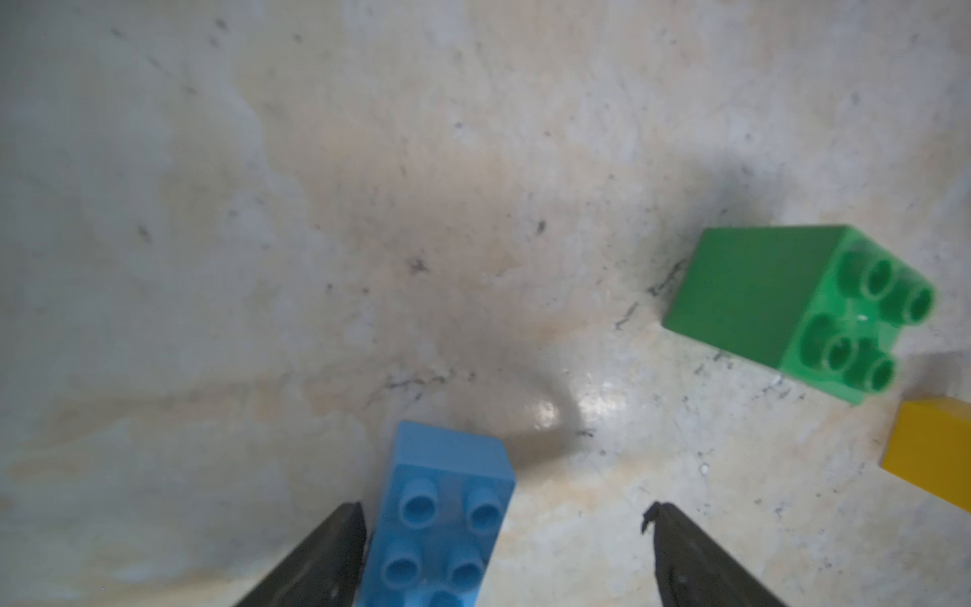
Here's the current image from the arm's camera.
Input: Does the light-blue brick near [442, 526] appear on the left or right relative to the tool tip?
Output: left
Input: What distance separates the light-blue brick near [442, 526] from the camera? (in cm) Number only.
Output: 8.4
